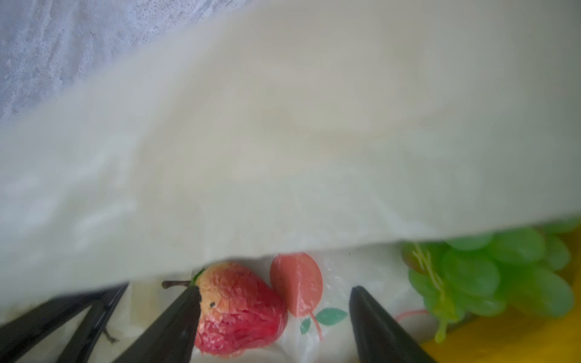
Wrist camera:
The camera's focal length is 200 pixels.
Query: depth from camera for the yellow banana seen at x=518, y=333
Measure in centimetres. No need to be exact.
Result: 11
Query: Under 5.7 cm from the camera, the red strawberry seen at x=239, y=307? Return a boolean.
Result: False
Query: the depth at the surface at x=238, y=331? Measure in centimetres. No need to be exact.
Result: 13
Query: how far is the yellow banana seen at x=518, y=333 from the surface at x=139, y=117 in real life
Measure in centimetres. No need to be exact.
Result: 30
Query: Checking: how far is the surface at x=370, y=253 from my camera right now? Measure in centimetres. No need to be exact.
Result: 14
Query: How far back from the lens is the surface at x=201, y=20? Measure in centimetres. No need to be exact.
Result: 18
